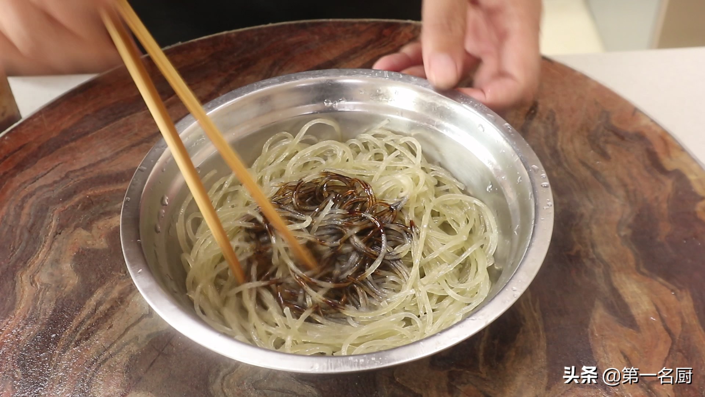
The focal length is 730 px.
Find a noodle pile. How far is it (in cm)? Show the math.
Location: (356, 246)
Opposite edges: (184, 263), (494, 234)
Size in pixels = sqrt((494 - 184)**2 + (263 - 234)**2) = 311 px
Real size ~ 18.7 cm
Depth = focal length * real size / size in pixels = 730 * 18.7 / 311 = 43.9 cm
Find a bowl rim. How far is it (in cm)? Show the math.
Location: (335, 361)
Opposite edges: (127, 266), (550, 234)
Size in pixels = sqrt((550 - 127)**2 + (266 - 234)**2) = 424 px
Real size ~ 20.6 cm
Depth = focal length * real size / size in pixels = 730 * 20.6 / 424 = 35.5 cm
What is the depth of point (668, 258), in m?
0.419
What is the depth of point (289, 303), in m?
0.423
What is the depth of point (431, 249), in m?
0.442
